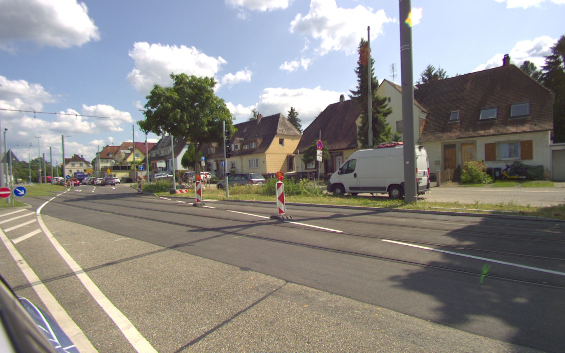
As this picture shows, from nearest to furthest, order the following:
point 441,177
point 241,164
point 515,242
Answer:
point 515,242, point 441,177, point 241,164

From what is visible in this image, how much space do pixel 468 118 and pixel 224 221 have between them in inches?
932

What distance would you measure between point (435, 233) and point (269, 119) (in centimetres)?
4020

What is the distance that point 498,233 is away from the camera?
6.79 metres

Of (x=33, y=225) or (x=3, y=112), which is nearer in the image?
(x=33, y=225)

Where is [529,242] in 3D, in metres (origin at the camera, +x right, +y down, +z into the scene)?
(5.07, 1.31, 5.91)

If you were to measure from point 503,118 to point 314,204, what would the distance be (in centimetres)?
1933

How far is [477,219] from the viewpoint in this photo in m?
8.44

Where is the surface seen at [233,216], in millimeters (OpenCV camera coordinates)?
(-1671, 1521, 11100)

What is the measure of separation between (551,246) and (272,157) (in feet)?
118

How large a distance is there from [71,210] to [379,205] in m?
16.0

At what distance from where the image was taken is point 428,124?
87.4 ft

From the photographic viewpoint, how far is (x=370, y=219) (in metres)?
9.36

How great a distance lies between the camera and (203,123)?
25.0 m

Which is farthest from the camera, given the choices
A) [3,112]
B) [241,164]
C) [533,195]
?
[241,164]

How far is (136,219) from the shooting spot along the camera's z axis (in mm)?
11676

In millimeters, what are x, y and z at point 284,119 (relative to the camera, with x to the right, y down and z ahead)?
(895, -8237, 44384)

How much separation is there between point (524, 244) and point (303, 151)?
29907 mm

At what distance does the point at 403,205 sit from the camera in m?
11.9

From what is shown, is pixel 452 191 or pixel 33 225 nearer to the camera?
pixel 33 225

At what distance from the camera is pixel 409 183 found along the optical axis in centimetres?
1314

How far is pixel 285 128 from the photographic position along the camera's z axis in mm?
43470

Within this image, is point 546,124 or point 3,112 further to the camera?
point 3,112
